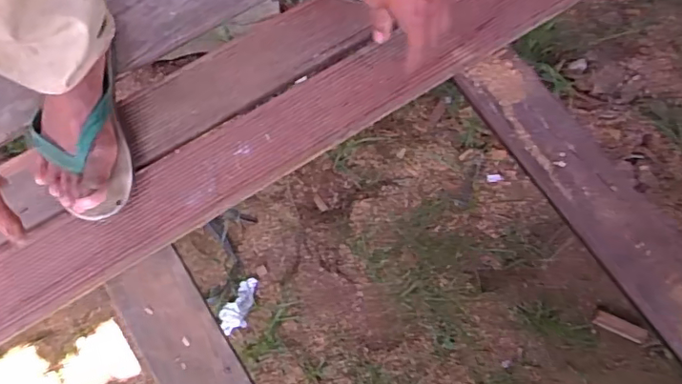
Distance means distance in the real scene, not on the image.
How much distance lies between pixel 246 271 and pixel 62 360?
0.505 m

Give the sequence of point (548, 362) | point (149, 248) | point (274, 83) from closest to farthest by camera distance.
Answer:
1. point (149, 248)
2. point (274, 83)
3. point (548, 362)

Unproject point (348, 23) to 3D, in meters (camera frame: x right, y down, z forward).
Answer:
(0.010, -0.220, 0.713)

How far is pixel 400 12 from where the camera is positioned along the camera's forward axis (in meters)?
0.538

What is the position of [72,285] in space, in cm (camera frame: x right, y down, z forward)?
(-30.4, 10.6, 62.2)

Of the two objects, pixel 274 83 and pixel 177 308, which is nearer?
pixel 177 308

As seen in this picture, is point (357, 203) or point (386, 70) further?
point (357, 203)

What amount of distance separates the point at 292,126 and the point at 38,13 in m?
0.293

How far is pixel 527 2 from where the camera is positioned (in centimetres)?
71.9

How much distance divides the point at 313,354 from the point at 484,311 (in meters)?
0.443

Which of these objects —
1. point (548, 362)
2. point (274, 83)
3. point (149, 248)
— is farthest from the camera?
point (548, 362)

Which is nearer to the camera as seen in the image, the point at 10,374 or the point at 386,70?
the point at 386,70

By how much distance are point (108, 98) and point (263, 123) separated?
7.25 inches

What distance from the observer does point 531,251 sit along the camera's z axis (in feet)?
4.760

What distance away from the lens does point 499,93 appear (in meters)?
0.715

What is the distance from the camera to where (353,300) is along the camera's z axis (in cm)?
141.2

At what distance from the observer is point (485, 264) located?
4.715ft

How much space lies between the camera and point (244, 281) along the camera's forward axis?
1391 millimetres

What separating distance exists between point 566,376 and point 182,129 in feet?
3.717

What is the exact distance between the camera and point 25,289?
61.8 cm

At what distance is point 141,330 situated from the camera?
63.1 cm

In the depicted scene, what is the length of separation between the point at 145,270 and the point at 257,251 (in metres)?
0.811

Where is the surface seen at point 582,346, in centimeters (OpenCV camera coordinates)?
(59.7, 38.2, 137.0)
